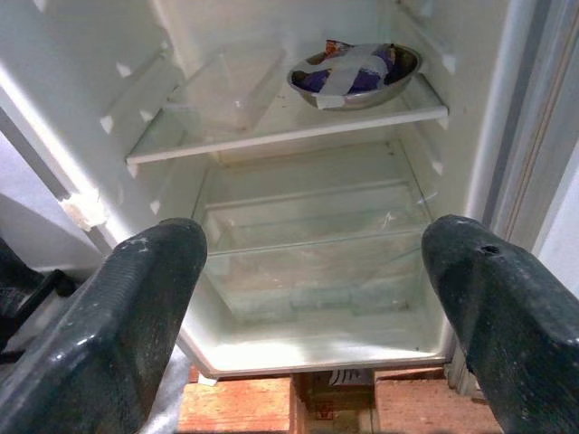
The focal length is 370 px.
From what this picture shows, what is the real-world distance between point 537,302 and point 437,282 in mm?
33

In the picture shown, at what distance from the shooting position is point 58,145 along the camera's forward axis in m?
0.35

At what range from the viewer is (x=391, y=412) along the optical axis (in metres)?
0.60

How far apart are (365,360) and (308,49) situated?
0.52m

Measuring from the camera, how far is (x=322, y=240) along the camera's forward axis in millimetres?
530

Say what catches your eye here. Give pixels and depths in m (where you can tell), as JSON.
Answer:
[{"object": "clear plastic drawer", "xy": [308, 250]}, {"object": "round metal bowl", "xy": [353, 73], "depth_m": 0.427}]

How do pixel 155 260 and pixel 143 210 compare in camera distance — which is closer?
pixel 155 260

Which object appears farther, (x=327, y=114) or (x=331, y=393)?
(x=331, y=393)

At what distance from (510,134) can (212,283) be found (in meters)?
0.49

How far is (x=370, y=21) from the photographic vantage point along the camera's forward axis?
56.2 centimetres

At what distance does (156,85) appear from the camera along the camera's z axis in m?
0.54

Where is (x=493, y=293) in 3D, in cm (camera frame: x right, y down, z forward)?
(3.9, 1.5, 7.0)

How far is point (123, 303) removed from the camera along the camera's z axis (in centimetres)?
6.0

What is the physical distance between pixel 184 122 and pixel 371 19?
0.34 metres

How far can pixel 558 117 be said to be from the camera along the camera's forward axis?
25.4 centimetres

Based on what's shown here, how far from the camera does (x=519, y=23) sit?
9.74 inches

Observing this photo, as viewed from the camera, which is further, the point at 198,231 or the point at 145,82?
the point at 145,82

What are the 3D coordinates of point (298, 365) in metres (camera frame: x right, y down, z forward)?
(0.016, 0.260, 0.636)
